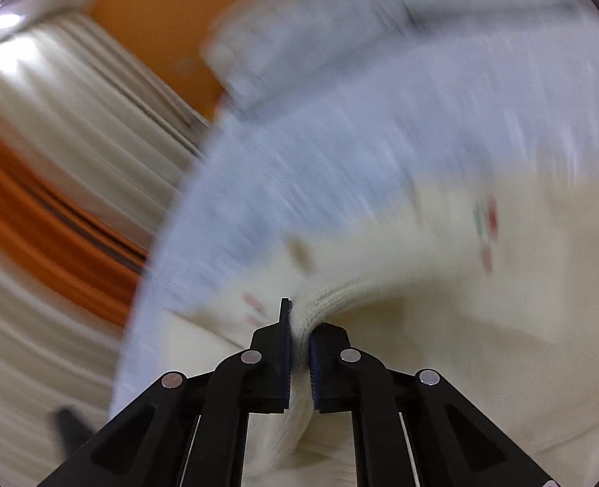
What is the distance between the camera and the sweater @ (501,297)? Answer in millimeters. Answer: 136 mm
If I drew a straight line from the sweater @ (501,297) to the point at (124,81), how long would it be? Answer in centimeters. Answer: 212.8 cm
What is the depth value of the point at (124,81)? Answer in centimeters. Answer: 122.7 cm
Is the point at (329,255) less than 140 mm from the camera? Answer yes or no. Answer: no
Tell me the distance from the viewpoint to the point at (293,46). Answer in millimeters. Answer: 705 mm
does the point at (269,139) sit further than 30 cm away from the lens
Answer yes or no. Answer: yes
